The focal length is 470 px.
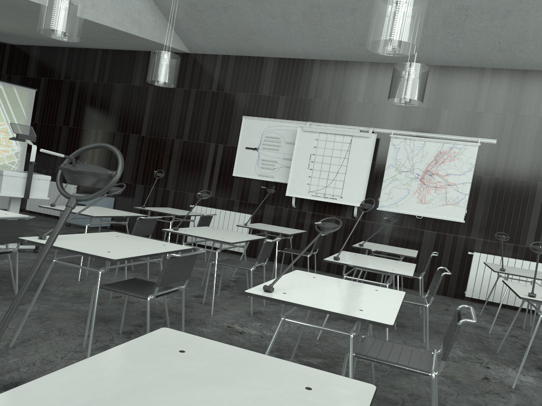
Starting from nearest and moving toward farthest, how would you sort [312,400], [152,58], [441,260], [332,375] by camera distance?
[312,400] → [332,375] → [152,58] → [441,260]

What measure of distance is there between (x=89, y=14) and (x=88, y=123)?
3.23 meters

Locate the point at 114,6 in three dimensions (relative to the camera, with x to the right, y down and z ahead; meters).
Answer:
(-2.07, -2.61, 6.21)

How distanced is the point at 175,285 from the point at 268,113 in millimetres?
3618

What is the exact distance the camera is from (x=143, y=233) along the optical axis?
15.8ft

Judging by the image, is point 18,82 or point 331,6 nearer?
point 331,6

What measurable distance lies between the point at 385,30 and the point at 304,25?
375 centimetres

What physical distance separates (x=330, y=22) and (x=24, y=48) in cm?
641

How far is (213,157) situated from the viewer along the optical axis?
309 inches

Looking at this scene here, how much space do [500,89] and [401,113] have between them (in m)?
1.34

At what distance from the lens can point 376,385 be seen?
305 centimetres

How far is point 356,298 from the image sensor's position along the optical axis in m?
2.45

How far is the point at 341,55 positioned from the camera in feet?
23.4

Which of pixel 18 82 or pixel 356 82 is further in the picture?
pixel 18 82

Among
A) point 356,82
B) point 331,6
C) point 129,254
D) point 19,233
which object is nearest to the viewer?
point 129,254

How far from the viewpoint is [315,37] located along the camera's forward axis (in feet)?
22.5

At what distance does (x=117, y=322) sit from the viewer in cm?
351

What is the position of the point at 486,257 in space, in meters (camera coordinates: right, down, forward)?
(2.94, 0.74, 6.39)

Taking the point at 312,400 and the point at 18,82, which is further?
the point at 18,82

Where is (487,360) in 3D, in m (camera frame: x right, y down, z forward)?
(1.81, 1.32, 3.92)

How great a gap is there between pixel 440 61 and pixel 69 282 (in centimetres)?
560

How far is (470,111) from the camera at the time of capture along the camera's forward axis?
6.59 meters

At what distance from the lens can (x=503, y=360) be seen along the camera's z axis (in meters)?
3.98
